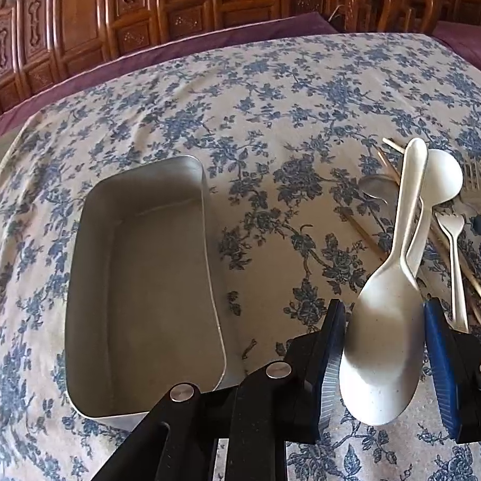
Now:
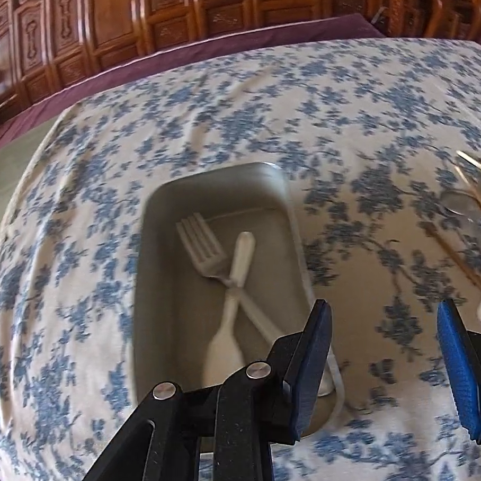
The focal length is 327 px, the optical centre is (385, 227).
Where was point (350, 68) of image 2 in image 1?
[292, 65]
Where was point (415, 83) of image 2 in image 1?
[353, 76]
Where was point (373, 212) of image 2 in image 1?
[291, 199]
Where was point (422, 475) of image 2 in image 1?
[327, 457]
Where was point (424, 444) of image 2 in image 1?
[327, 426]
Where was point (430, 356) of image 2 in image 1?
hidden
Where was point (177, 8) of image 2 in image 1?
[140, 12]
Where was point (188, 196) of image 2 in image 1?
[123, 191]
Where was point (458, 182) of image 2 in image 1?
[381, 167]
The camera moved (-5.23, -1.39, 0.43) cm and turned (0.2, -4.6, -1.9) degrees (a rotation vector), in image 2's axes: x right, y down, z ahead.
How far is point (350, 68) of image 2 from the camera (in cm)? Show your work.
Match in image 1: (292, 65)
Lens distortion: too large to triangulate
Depth ≈ 50.6 cm
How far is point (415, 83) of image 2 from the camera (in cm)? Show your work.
Match in image 1: (353, 76)
Lens distortion: too large to triangulate
Depth ≈ 49.1 cm
